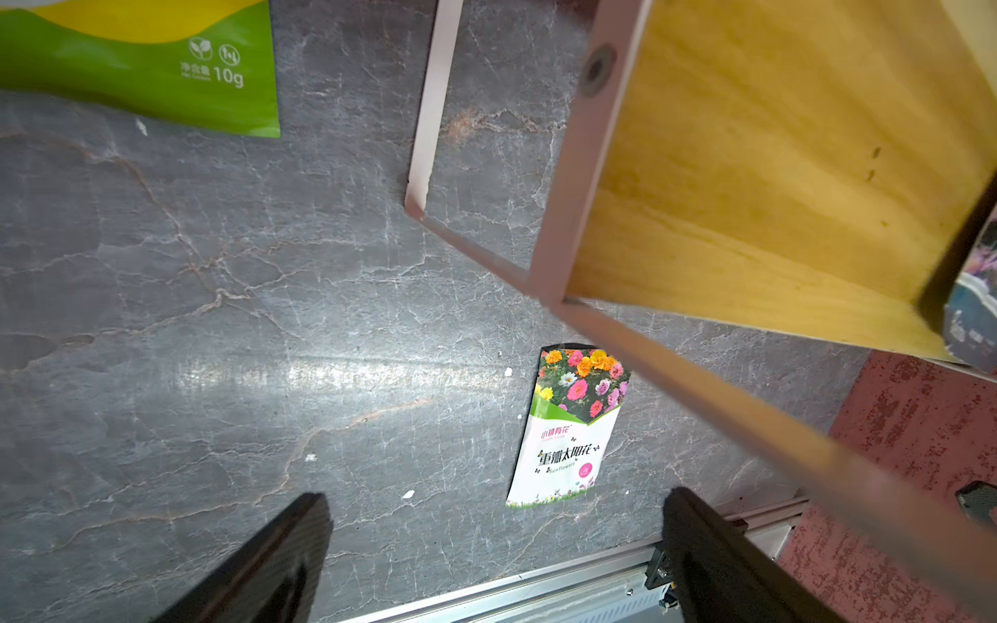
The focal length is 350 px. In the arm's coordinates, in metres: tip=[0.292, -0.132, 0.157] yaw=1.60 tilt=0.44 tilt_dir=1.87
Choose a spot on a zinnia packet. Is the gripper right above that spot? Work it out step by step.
Zinnia packet: pixel (583, 381)
Where the gripper would land: (398, 316)
Offset right in the image ≈ 0.147 m
Offset up in the image ≈ -0.078 m
Image right, in the arm's axes = (cos(yaw), sin(yaw)) = (cos(1.60), sin(1.60)) = (-0.029, 1.000)
Image up, in the arm's axes = (-sin(yaw), cos(yaw)) = (-1.000, -0.029)
Move = offset right × image right + offset up × image up = 0.147 × (-0.029, 1.000) + (-0.078) × (-1.000, -0.029) = (0.074, 0.149) m
New position = tip + move = (0.292, -0.132) + (0.074, 0.149) = (0.366, 0.017) m
Distance to move = √(0.074² + 0.149²) = 0.166 m
Lined up (within 0.02 m)? 0.166 ≥ 0.02, so no
